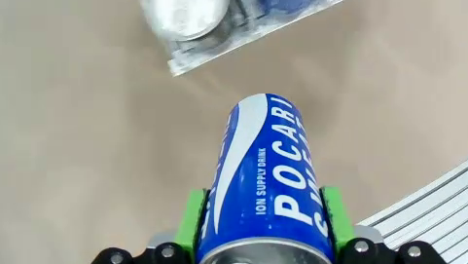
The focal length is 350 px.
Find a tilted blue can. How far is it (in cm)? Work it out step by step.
Position in the image: (265, 181)
Edges: (205, 205), (324, 209)
Size in pixels = √((324 − 205)² + (209 − 205)²) = 119 px
Physical size ≈ 4.5 cm
Depth = focal length × physical size / size in pixels = 350 × 4.5 / 119 = 13.2 cm
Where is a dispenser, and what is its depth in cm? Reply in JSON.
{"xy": [187, 58], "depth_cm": 32.2}
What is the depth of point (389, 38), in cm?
34.5
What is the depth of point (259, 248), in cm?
10.0
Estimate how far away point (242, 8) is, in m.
0.328
